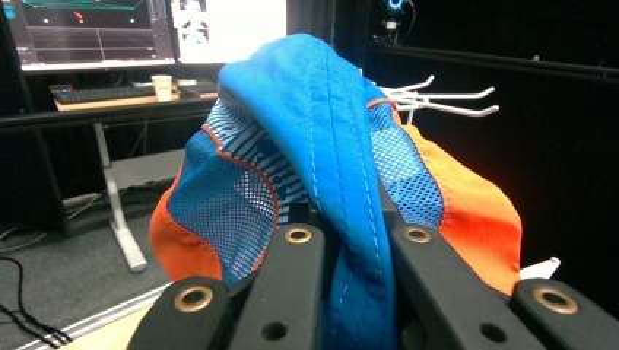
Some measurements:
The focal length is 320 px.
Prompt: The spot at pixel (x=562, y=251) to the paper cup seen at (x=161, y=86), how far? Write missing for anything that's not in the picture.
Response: 1.581m

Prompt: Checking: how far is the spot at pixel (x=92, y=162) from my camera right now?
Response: 1.809m

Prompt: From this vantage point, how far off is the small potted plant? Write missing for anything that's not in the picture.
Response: missing

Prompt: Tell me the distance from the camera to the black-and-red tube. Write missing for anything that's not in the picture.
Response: missing

